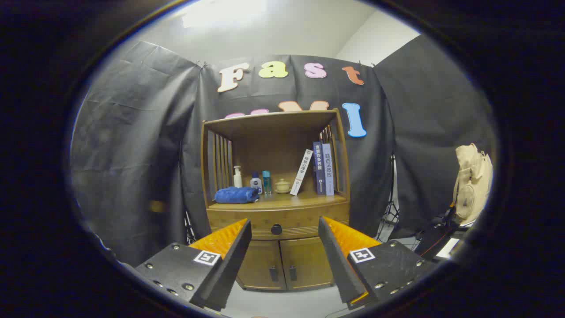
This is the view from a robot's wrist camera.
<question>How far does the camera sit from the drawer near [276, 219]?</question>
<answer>468 millimeters</answer>
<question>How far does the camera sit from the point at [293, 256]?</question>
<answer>449 millimeters</answer>
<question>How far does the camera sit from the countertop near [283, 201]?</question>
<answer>568 millimeters</answer>
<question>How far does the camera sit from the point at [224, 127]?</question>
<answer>599 millimeters</answer>
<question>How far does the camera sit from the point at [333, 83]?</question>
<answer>973 millimeters</answer>
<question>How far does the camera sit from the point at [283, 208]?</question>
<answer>482 millimeters</answer>
